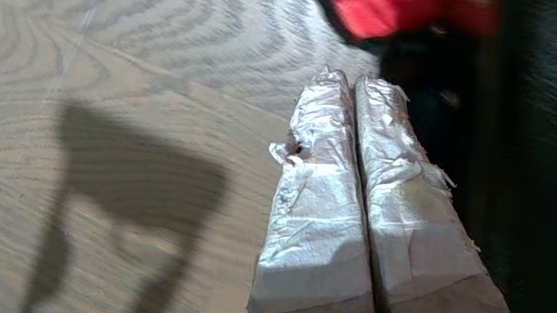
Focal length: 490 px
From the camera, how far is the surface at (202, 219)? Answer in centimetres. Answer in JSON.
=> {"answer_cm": 37.3}
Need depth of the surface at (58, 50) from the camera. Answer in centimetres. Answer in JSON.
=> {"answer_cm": 36.2}
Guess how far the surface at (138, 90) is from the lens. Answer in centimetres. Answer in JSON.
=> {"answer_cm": 35.3}
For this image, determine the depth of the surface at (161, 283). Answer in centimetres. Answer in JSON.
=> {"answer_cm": 40.3}
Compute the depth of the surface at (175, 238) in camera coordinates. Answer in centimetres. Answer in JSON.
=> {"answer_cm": 38.5}
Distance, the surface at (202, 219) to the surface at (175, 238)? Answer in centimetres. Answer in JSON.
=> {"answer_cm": 3.0}
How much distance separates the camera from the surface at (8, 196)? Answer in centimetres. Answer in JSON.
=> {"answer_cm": 42.0}
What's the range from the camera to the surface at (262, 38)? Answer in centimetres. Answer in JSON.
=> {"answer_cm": 31.4}
